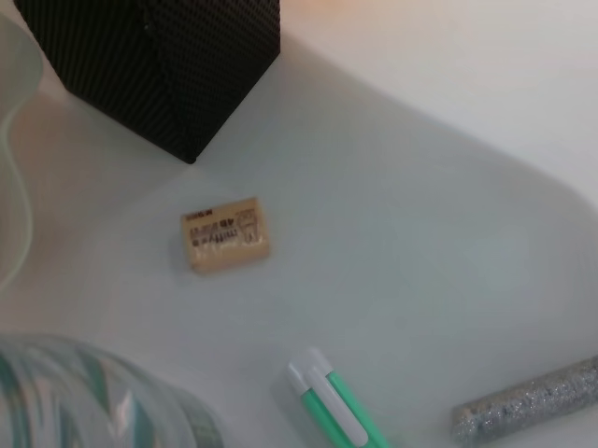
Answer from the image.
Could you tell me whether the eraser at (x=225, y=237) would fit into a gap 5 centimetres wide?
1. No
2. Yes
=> 2. Yes
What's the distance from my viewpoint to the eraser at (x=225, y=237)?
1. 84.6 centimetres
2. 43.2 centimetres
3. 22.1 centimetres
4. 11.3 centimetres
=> 3. 22.1 centimetres
